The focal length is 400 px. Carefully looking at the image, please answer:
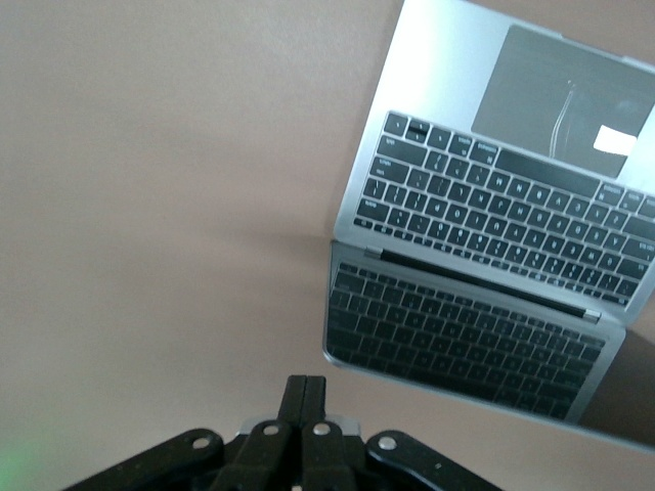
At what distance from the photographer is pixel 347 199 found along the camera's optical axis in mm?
347

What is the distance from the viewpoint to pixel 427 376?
16.9 centimetres

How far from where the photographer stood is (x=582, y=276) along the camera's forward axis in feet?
1.20

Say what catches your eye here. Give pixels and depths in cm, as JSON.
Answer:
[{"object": "laptop", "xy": [491, 195], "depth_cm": 34.3}]

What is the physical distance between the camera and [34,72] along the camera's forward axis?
32.4 centimetres

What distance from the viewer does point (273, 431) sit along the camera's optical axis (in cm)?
11.6

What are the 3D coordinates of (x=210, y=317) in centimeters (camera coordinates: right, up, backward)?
(-11.7, -6.6, -38.7)

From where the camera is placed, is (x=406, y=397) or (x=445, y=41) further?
(x=406, y=397)

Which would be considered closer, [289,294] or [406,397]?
[289,294]

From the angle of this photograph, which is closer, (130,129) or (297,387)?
(297,387)

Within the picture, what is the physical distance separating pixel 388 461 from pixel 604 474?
1.576ft

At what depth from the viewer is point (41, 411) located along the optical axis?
1.388ft

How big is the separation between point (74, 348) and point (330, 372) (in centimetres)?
26.1

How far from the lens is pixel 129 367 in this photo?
0.41m

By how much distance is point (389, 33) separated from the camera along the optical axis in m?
0.31

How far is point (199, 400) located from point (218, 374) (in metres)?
0.04

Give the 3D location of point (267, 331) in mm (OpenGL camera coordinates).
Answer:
(-62, -81, -390)

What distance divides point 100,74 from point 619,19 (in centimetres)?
41.5
